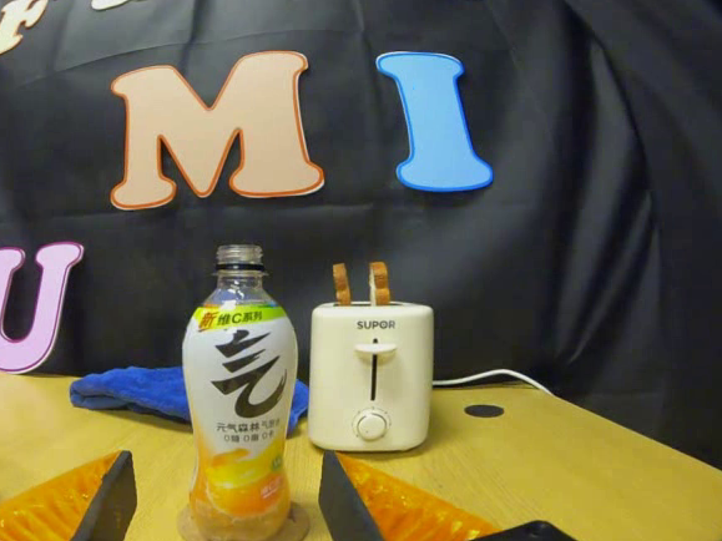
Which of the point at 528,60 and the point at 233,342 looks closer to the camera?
the point at 233,342

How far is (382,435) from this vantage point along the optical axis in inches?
14.53

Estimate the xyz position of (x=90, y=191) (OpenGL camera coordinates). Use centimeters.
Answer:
(-50.8, 18.6, -62.8)

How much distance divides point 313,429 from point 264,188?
1.473 ft

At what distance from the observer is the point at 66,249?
0.62 metres

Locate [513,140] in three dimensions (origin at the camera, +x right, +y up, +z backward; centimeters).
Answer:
(29.7, 26.4, -66.8)

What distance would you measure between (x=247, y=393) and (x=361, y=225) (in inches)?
19.62

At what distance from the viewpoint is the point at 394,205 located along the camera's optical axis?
66.3cm

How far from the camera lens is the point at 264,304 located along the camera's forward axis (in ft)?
0.68

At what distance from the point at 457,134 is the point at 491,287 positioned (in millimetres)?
301

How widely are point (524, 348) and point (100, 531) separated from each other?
69.5 centimetres

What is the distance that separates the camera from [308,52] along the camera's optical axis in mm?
674

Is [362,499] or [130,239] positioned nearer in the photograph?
[362,499]

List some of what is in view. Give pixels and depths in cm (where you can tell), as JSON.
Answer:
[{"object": "toaster", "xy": [372, 373], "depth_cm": 37.7}, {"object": "water bottle", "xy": [240, 392]}, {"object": "blue cloth", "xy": [134, 392], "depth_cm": 39.8}]

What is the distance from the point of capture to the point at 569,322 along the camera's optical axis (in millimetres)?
647

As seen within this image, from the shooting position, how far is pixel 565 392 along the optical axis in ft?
2.12

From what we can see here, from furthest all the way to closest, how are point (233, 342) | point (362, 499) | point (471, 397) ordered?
1. point (471, 397)
2. point (233, 342)
3. point (362, 499)

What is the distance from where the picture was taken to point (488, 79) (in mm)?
678
